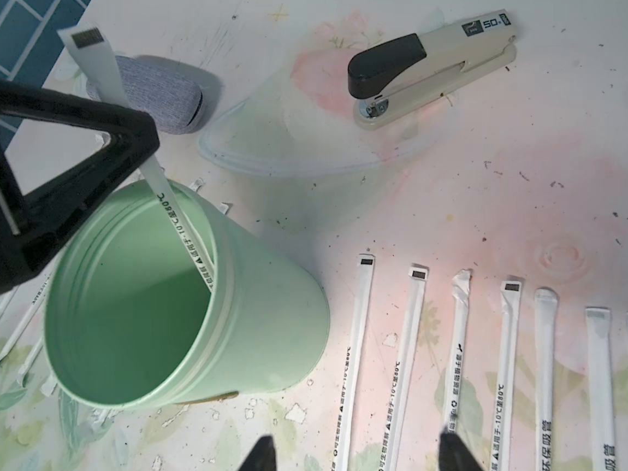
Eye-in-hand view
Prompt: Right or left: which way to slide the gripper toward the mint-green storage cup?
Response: left

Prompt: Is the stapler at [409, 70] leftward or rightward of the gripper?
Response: right

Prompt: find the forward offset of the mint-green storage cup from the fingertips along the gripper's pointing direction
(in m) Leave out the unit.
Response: 0.121

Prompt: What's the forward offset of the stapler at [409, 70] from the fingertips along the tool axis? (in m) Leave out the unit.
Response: 0.274

